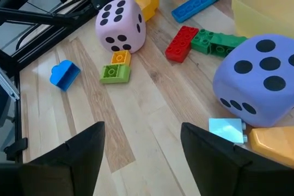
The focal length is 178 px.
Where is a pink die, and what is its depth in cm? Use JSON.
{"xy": [120, 25], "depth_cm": 30.7}
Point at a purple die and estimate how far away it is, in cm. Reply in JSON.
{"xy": [260, 82], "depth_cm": 17.7}
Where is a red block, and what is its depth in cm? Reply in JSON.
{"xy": [181, 42], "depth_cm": 30.9}
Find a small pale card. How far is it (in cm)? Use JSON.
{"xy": [226, 130], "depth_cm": 22.7}
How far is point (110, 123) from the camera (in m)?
0.32
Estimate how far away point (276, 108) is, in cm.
17.1
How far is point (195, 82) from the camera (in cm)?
29.0
